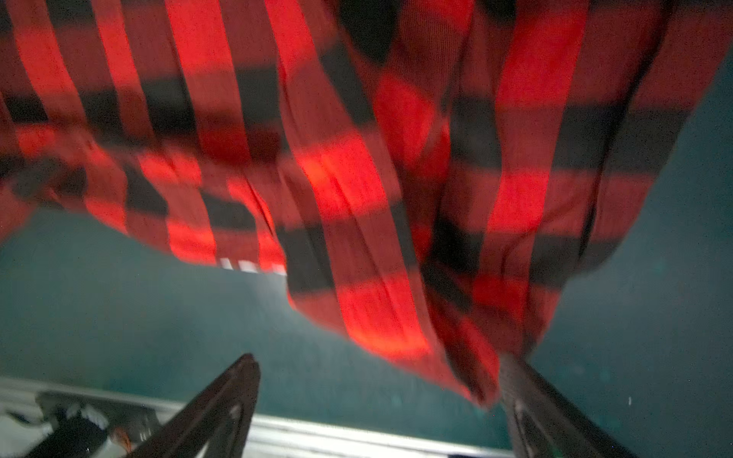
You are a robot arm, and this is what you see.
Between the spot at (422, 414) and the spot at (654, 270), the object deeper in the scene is the spot at (422, 414).
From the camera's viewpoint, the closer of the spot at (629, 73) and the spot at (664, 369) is the spot at (629, 73).
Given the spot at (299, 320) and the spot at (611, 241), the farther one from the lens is the spot at (299, 320).
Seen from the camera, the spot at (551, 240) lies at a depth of 163 millimeters.
